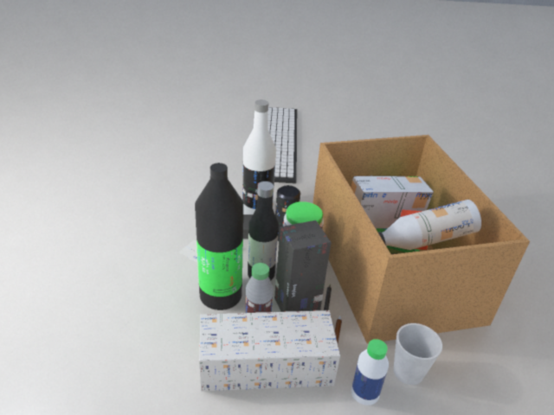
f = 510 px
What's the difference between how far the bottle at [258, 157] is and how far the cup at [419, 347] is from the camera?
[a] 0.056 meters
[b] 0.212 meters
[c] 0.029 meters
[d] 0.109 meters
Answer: b
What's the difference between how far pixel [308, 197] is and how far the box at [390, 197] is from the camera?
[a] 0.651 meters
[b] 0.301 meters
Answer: b
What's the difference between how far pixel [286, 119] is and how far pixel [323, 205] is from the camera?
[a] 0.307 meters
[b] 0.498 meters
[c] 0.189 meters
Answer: b
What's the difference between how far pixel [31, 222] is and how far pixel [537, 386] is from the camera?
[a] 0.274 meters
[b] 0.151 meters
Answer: a
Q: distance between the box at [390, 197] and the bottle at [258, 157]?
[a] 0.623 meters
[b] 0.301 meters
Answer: b
